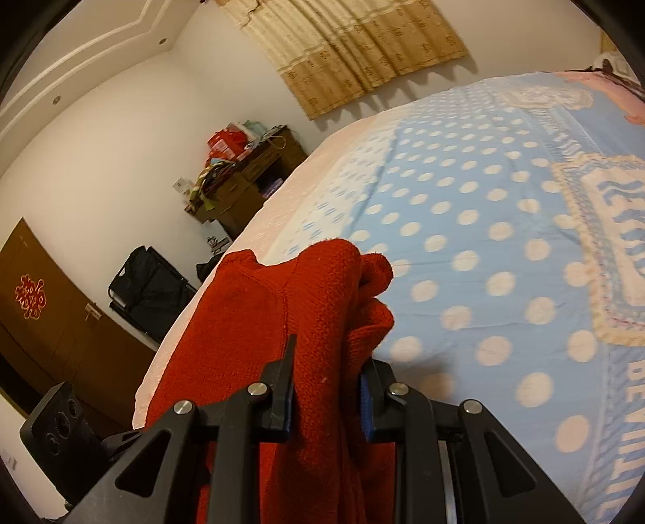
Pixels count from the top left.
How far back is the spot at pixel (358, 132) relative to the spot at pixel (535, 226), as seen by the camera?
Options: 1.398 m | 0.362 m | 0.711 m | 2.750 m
0.711 m
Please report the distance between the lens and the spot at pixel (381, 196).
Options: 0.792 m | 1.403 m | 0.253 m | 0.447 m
0.447 m
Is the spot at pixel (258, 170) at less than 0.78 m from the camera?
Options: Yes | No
No
